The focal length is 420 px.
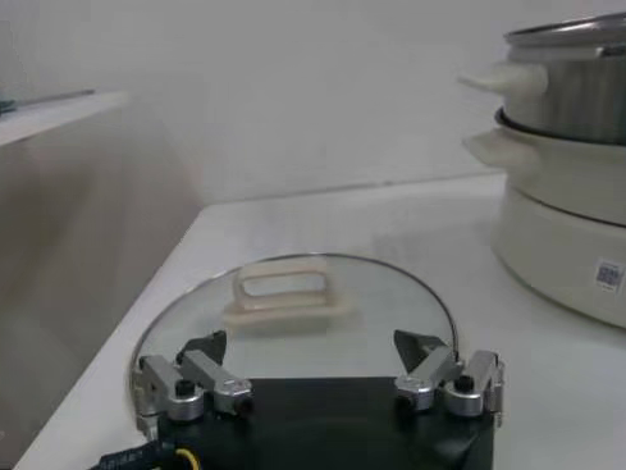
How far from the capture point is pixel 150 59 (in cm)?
64.3

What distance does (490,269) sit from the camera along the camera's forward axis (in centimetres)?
44.1

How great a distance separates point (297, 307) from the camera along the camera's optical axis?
14.11 inches

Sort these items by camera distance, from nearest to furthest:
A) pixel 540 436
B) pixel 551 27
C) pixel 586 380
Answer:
pixel 540 436, pixel 586 380, pixel 551 27

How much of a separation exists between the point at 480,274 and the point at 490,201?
19.9 centimetres

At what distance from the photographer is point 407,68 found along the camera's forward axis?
64.8 centimetres

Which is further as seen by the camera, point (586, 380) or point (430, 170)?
point (430, 170)

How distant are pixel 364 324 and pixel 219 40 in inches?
19.29

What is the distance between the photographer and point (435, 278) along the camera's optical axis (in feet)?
1.435

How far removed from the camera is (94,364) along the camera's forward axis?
1.204ft

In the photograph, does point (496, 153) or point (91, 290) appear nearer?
point (496, 153)

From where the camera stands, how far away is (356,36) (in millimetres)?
631

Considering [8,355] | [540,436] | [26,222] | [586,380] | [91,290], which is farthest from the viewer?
[8,355]

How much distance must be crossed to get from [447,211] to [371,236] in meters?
0.119

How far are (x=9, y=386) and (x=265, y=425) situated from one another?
1066 millimetres

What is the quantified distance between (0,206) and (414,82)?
756 mm

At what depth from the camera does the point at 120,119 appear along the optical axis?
679 mm

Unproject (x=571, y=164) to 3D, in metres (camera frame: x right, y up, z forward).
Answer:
(0.188, 0.051, 0.316)

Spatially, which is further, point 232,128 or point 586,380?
point 232,128

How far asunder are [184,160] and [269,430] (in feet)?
2.085

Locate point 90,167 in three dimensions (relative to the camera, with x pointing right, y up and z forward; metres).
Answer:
(-0.388, 0.118, 0.710)

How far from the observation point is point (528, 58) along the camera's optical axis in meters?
0.334

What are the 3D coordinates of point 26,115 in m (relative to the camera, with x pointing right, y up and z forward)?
(-0.268, 0.111, 0.377)
